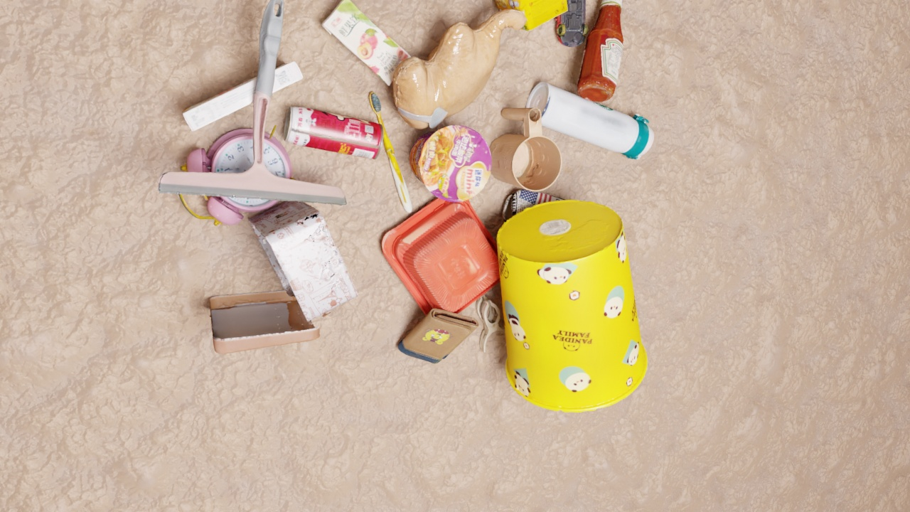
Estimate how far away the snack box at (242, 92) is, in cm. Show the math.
Opposite edges: (186, 121), (300, 69)
Physical span ≈ 16.6 cm
Span in the image = √((300 - 186)² + (121 - 69)²) = 125 px
Focal length ≈ 650 px
Distance = focal length · physical span / span in the image = 650 · 16.6 / 125 = 86.3 cm
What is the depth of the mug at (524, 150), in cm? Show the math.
Opposite edges: (526, 107), (527, 190)
Physical span ≈ 12.8 cm
Span in the image = √((527 - 526)² + (190 - 107)²) = 83 px
Distance = focal length · physical span / span in the image = 650 · 12.8 / 83 = 100.2 cm
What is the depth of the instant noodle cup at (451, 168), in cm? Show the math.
Opposite edges: (410, 163), (491, 163)
Physical span ≈ 12.2 cm
Span in the image = 491 - 410 = 81 px
Distance = focal length · physical span / span in the image = 650 · 12.2 / 81 = 97.9 cm
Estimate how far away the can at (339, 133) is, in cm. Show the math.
Opposite edges: (287, 123), (381, 141)
Physical span ≈ 13.6 cm
Span in the image = √((381 - 287)² + (141 - 123)²) = 96 px
Distance = focal length · physical span / span in the image = 650 · 13.6 / 96 = 92.1 cm
